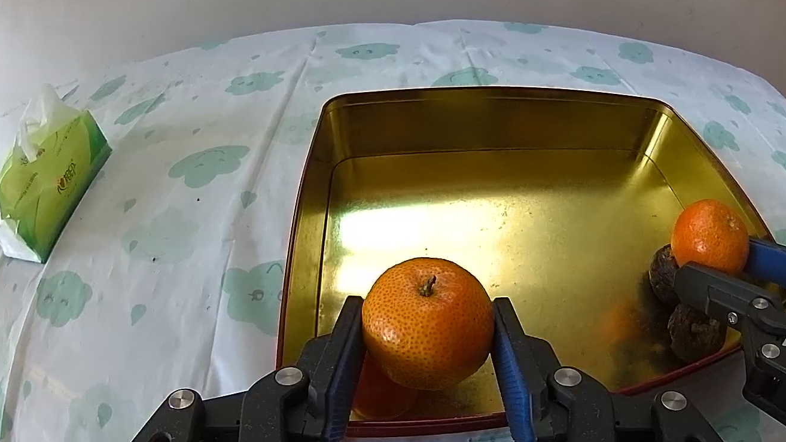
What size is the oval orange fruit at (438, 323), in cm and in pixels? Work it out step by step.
Actual span ~ 3.7 cm
Opposite edges: (362, 323), (492, 323)
Span in the image = 492 - 362 = 130 px
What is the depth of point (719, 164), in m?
0.172
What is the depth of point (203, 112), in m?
0.291
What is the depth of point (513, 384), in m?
0.081
